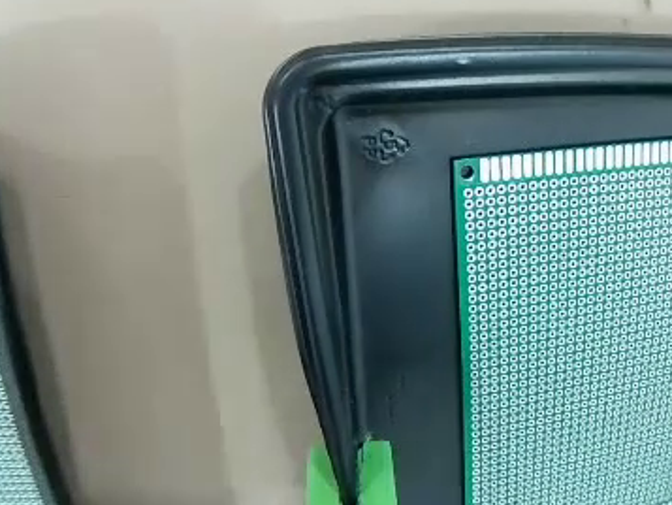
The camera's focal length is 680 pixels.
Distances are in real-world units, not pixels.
> Between the spot at pixel (245, 66) and the spot at pixel (652, 313), how far is it? Roughly is fine.
11 centimeters or so.
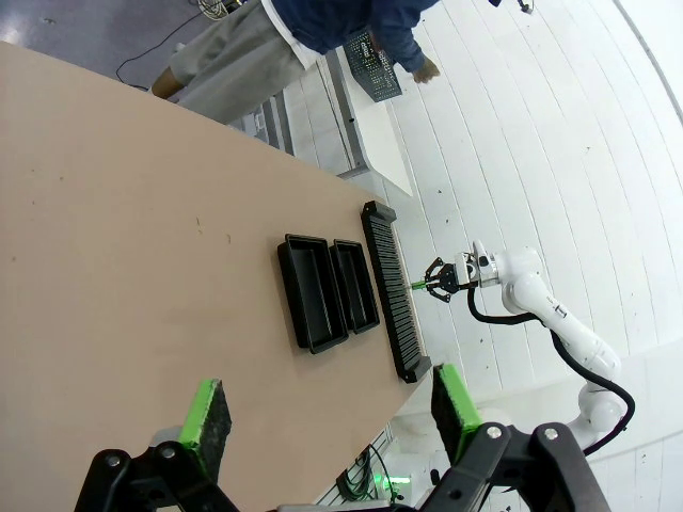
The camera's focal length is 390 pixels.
> Between the spot at pixel (102, 422) and the spot at pixel (385, 495), how far is it? Roughly is fine.
91 centimeters or so.
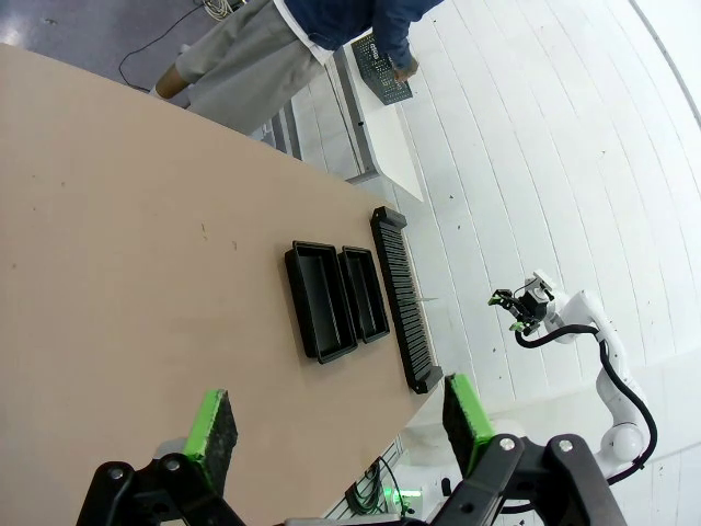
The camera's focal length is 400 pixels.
> Between the spot at pixel (134, 37) and the spot at pixel (573, 404), how far is it? Roughly is fine.
288 centimeters or so.
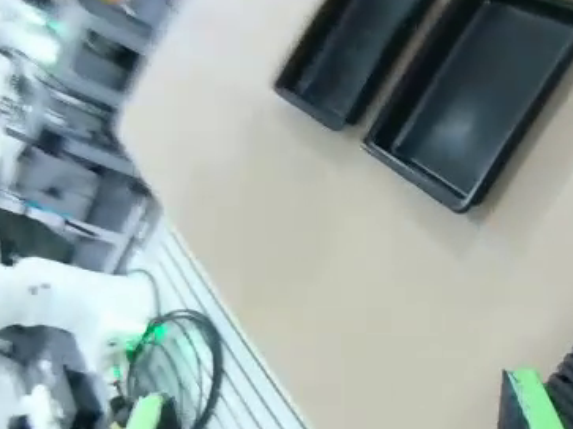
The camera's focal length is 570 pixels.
> Between the spot at pixel (554, 368) and the spot at pixel (390, 167), how far is it? Roughly is fine.
21 centimeters or so.
